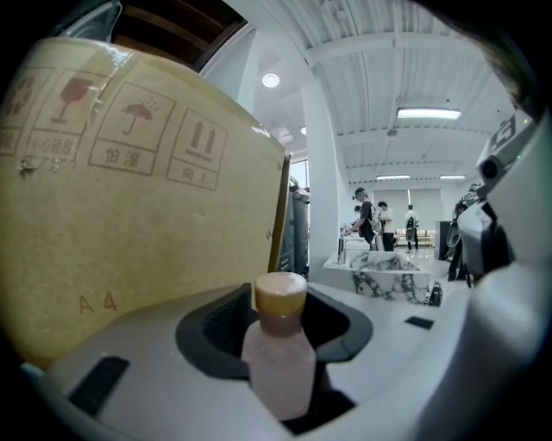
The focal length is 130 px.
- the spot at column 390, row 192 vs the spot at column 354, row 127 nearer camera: The spot at column 354, row 127
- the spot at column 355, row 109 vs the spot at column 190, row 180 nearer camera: The spot at column 190, row 180
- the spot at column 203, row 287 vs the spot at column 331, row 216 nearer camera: The spot at column 203, row 287
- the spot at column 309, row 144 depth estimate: 110.6 centimeters
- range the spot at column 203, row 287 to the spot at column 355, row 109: 279.0 centimeters
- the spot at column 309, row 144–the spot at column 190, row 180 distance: 128.1 centimeters
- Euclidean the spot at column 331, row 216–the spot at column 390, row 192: 541.7 centimeters
